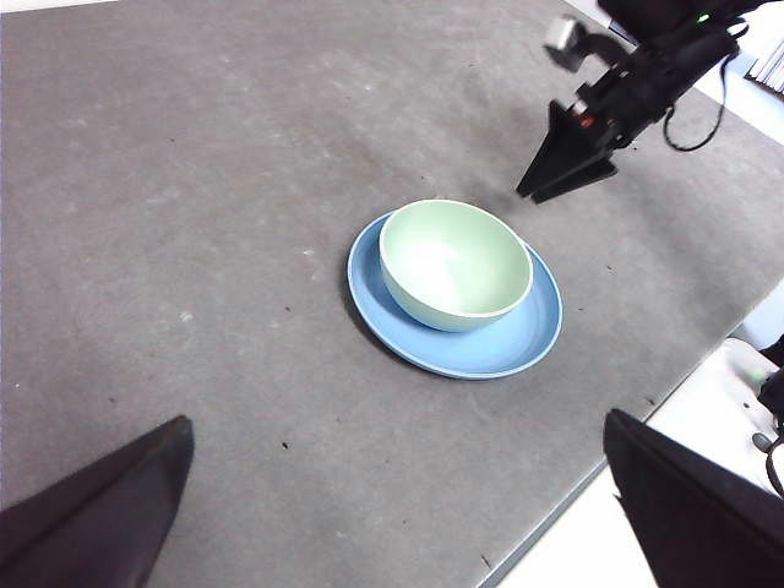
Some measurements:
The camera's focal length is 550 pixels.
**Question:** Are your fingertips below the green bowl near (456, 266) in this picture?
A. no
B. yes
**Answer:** B

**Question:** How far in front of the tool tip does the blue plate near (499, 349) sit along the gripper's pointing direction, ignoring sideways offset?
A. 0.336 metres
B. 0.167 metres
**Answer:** A

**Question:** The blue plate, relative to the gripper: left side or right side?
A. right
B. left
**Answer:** A

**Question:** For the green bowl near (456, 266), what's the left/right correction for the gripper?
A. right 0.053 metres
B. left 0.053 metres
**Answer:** A

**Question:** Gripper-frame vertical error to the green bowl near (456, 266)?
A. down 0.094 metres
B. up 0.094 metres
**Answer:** A

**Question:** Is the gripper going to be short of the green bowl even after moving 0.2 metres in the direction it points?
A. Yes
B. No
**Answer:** A

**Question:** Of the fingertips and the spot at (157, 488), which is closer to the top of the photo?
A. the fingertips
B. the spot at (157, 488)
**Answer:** A

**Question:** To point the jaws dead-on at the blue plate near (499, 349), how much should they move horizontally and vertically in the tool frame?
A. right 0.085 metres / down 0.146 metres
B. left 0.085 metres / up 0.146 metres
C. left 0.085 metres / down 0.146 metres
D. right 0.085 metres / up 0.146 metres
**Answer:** A

